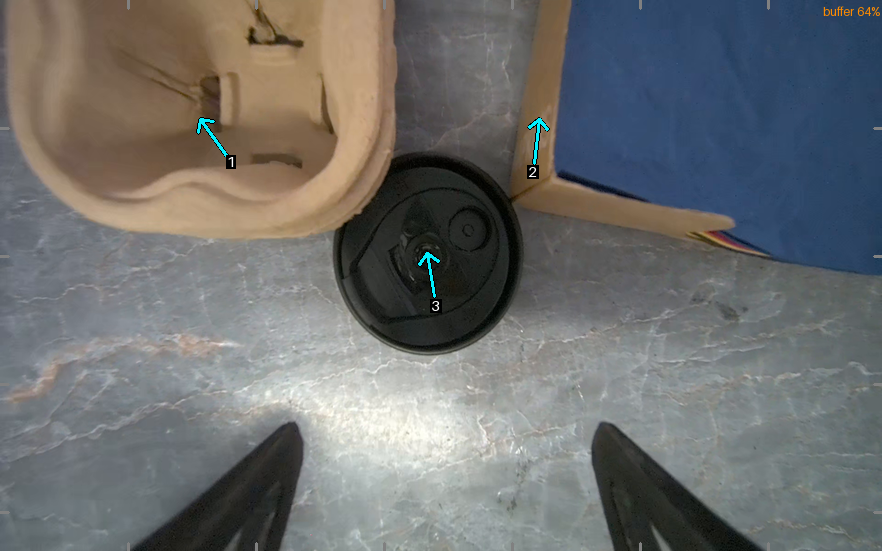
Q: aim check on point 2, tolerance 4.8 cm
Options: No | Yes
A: No
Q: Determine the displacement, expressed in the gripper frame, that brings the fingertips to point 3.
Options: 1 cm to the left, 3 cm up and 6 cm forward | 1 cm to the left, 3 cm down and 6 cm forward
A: 1 cm to the left, 3 cm up and 6 cm forward
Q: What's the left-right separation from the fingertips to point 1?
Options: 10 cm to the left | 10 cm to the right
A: 10 cm to the left
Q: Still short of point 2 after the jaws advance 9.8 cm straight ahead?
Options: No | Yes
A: No
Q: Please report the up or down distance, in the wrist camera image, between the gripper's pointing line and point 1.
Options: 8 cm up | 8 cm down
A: 8 cm up
